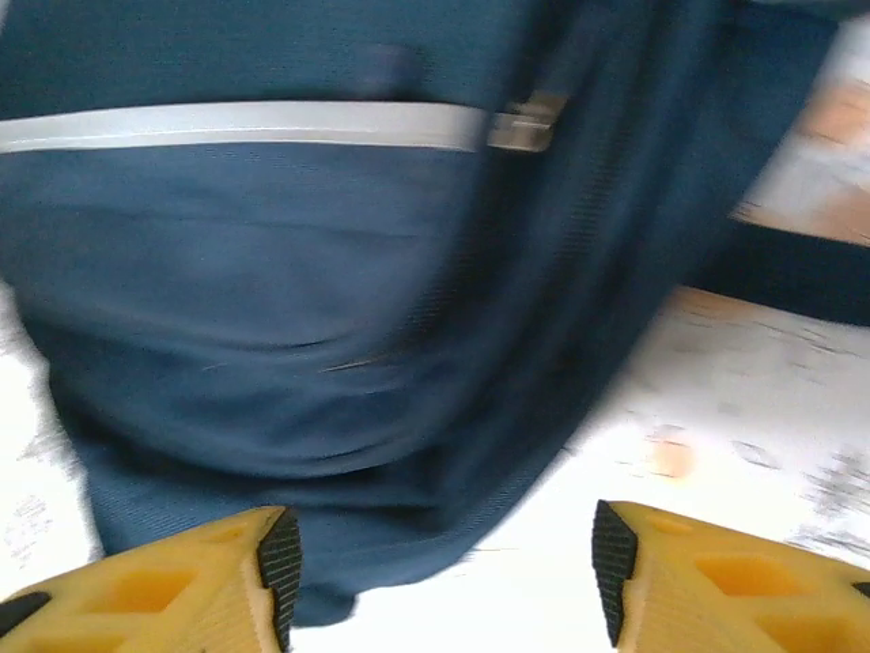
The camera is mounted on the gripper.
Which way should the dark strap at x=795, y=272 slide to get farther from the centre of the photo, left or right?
right
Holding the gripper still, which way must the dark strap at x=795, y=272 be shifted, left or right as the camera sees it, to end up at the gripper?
left
